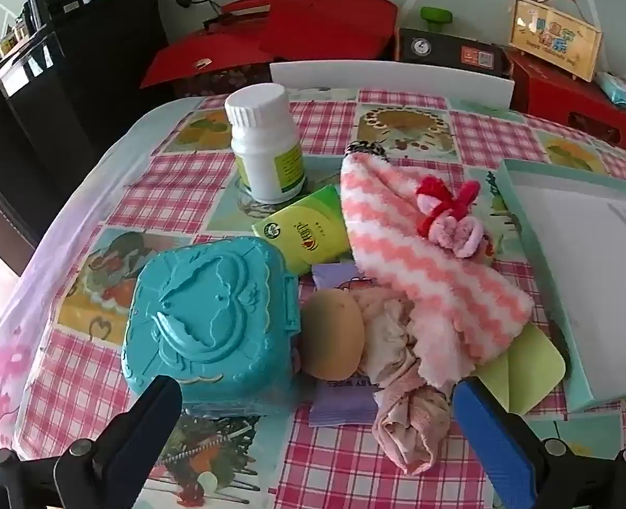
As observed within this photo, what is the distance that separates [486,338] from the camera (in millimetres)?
148

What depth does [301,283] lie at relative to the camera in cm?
23.5

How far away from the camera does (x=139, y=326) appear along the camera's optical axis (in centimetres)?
13.1

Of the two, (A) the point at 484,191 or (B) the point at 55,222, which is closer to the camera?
(A) the point at 484,191

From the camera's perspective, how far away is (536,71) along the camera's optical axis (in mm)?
428

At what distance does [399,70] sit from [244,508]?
56.1cm

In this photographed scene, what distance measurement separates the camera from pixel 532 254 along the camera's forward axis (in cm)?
21.2

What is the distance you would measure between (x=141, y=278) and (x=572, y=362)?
258mm

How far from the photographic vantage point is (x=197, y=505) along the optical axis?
141 millimetres

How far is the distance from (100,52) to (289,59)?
416 mm

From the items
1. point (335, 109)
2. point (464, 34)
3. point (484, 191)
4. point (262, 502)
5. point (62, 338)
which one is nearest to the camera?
point (262, 502)

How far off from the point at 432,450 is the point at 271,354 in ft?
0.324

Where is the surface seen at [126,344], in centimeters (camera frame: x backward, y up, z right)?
(-12.7, -4.0, -8.7)

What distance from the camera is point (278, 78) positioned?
19.64 inches

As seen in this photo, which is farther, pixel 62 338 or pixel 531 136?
pixel 531 136

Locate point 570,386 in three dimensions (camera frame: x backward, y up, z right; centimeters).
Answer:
(-14.2, -7.8, 16.4)

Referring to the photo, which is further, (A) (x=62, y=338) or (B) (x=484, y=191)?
(B) (x=484, y=191)

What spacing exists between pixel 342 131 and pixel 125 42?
23.05 inches

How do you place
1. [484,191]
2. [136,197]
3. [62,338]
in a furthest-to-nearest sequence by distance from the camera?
[136,197], [484,191], [62,338]

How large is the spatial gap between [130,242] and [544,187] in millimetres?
430

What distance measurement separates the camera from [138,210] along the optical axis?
0.310 meters

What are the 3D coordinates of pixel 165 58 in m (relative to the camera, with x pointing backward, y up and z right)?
(-0.558, 0.438, -0.318)

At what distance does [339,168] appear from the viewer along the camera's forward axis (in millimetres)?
323
